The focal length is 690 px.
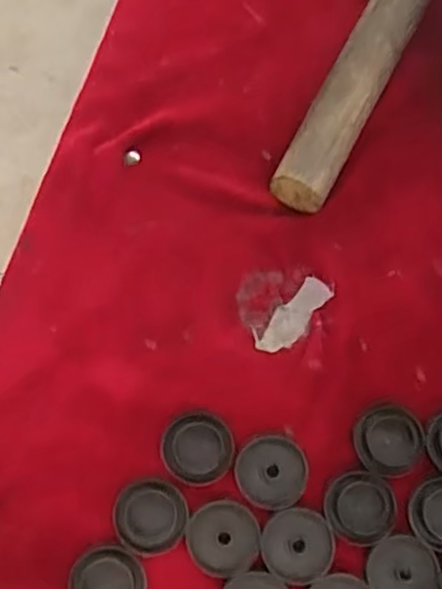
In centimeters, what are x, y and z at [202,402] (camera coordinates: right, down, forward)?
(-0.9, 5.2, 32.2)

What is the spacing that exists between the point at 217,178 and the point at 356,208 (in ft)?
0.241

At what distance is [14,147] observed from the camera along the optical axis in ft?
3.736

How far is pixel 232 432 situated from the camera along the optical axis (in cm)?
31.5

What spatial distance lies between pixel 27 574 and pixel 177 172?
8.28 inches

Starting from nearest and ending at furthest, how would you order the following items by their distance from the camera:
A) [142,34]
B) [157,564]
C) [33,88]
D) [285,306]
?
[157,564] < [285,306] < [142,34] < [33,88]

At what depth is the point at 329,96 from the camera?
13.80 inches

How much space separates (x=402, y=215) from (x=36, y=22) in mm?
1092

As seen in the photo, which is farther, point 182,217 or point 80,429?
point 182,217

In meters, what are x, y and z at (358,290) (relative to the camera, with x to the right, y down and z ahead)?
(0.069, -0.002, 0.347)

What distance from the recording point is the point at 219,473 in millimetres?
309

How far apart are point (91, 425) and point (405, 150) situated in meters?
0.215

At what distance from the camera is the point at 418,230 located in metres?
0.360

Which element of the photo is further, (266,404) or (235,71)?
(235,71)

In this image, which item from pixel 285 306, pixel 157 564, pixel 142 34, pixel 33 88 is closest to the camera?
pixel 157 564

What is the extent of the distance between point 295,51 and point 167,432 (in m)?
0.222

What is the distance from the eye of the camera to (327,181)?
13.54 inches

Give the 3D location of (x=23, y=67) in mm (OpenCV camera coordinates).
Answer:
(-346, -396, 1243)

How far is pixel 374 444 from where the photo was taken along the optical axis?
12.56 inches

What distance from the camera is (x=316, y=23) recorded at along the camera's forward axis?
0.394 metres

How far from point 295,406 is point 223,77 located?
0.609ft

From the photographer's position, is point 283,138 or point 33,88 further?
point 33,88

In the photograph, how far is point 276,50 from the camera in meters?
0.395
